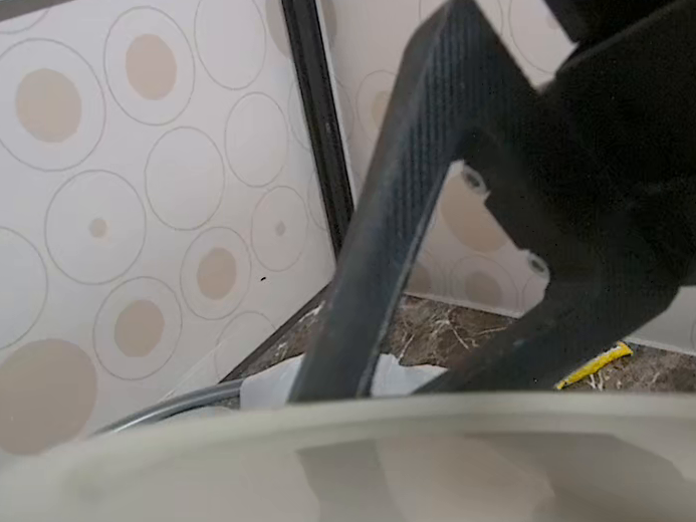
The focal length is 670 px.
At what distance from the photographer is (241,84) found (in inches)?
32.90

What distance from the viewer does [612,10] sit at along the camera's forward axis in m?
0.11

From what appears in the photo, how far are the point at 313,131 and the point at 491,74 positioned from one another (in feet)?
2.71

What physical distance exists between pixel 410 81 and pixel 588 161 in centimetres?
3.6

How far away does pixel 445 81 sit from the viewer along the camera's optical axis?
0.11 meters

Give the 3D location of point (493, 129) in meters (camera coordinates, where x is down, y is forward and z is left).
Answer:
(-0.020, 0.112, -0.025)

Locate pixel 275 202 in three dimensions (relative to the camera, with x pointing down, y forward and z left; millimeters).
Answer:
(-67, 903, 81)

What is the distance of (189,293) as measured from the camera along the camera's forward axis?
32.20 inches

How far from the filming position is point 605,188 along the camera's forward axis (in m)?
0.12

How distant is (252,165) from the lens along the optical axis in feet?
2.84

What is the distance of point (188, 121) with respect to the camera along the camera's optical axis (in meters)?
0.79

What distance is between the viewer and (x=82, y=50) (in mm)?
688

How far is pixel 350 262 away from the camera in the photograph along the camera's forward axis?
102 mm

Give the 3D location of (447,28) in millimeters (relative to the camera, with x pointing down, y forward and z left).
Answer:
(-35, 110, -17)
